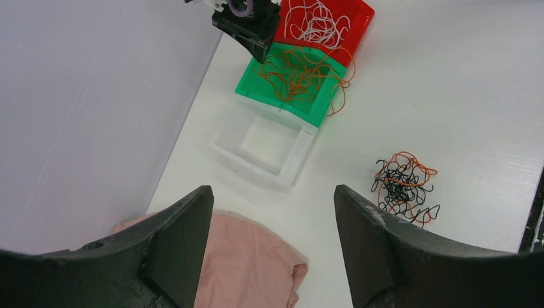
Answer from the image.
Relative to my fingertips, how far to the side is the pink cloth @ (254,272)? 3.7 centimetres left
Relative to my fingertips, how far to the side is the translucent white plastic bin @ (263,138)? 2.4 centimetres left
How much approach distance remains between the fingertips and the pink cloth @ (254,272)? approximately 7.1 centimetres
